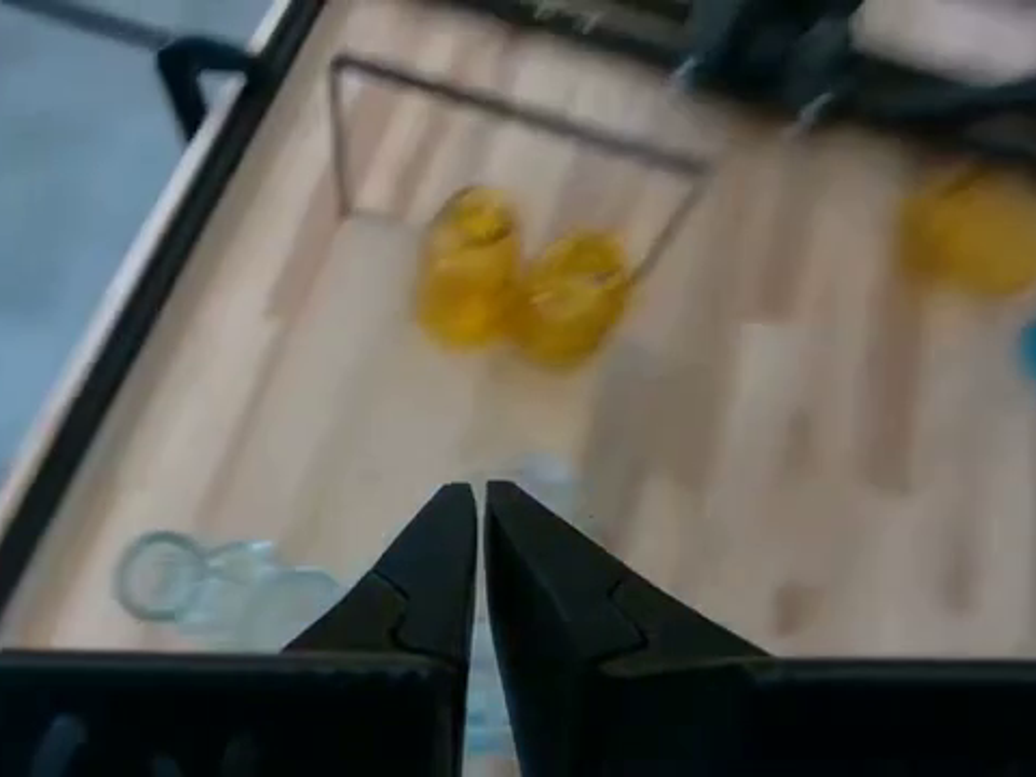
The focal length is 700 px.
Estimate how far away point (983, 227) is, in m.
0.497
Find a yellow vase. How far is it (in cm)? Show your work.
Position in the image: (471, 236)
Opposite edges: (423, 259), (514, 274)
Size in pixels = √((514 − 423)² + (274 − 259)²) = 92 px
Real size ≈ 5.1 cm
Depth = focal length × real size / size in pixels = 700 × 5.1 / 92 = 38.8 cm
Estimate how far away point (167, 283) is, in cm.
50.6
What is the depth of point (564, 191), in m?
0.553
